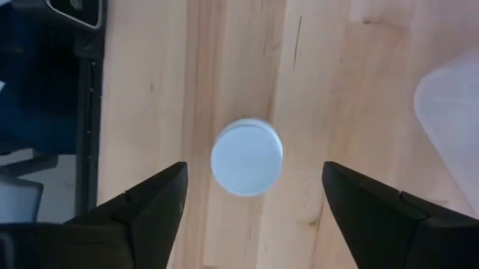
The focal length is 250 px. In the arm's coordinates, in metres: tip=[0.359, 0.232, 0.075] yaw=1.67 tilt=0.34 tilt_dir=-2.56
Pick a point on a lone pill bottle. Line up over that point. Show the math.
Lone pill bottle: at (247, 158)
Where the gripper would land: (263, 170)
Gap right in the picture ≈ -0.007 m
Gap up in the picture ≈ 0.006 m
Picture right, in the arm's axes = (cos(yaw), sin(yaw)) = (cos(1.67), sin(1.67)) = (-0.099, 0.995)
Picture up, in the arm's axes = (-sin(yaw), cos(yaw)) = (-0.995, -0.099)
Move = gap right · picture right + gap up · picture up = -0.007 · (-0.099, 0.995) + 0.006 · (-0.995, -0.099) = (-0.005, -0.008) m
New position = tip + move = (0.359, 0.232) + (-0.005, -0.008) = (0.354, 0.224) m
Distance to move = √((-0.005)² + (-0.008)²) = 0.009 m
Already lined up (within 0.02 m)? 0.009 < 0.02, so yes
